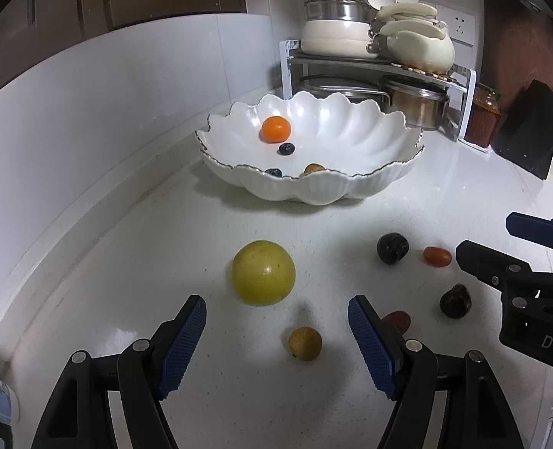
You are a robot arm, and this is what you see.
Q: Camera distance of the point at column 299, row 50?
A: 0.43 meters.
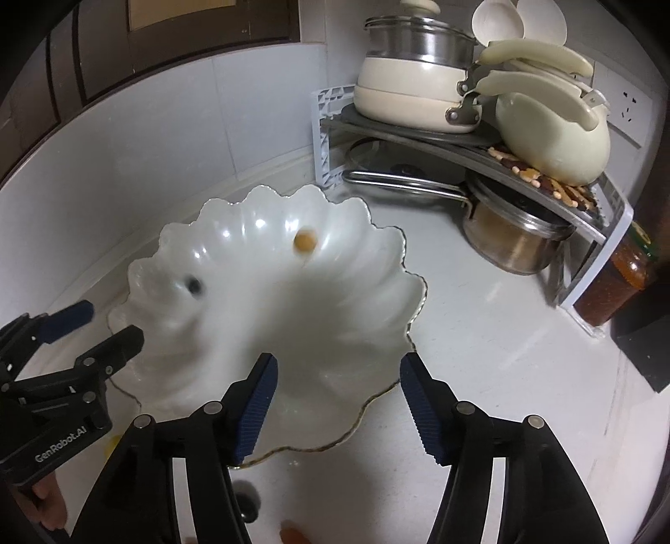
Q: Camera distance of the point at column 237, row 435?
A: 0.06 meters.
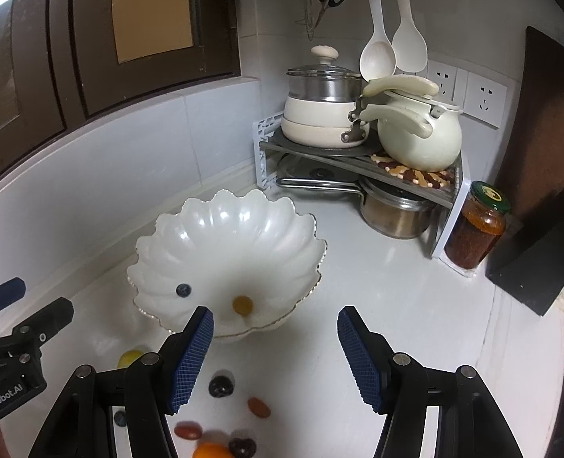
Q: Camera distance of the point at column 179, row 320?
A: 0.28 meters.
